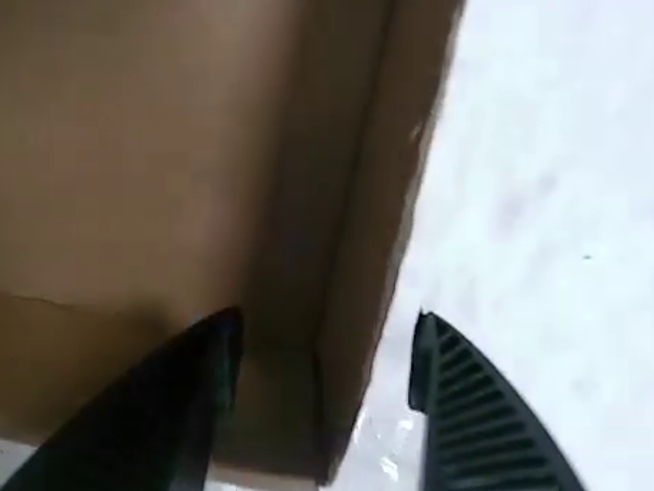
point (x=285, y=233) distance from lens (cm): 16.3
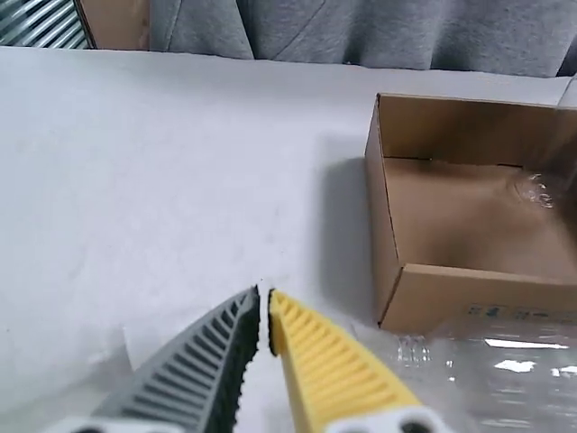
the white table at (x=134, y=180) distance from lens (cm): 33.6
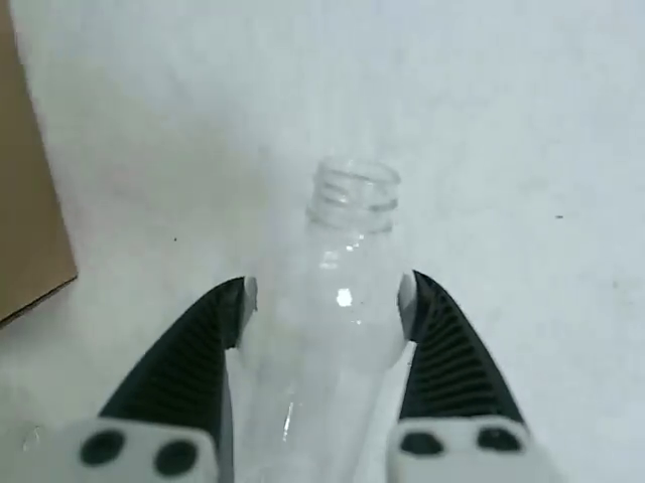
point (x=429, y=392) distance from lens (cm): 9.2
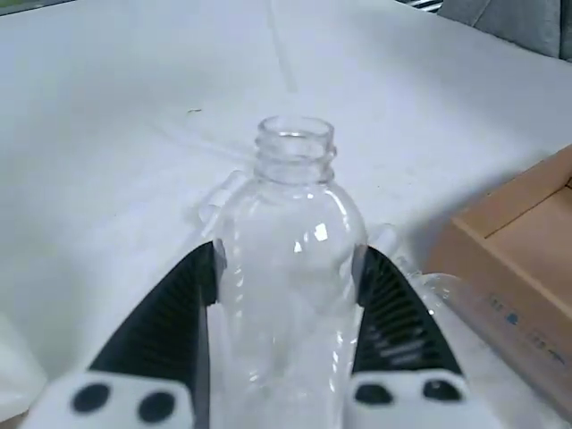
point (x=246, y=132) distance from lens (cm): 35.3
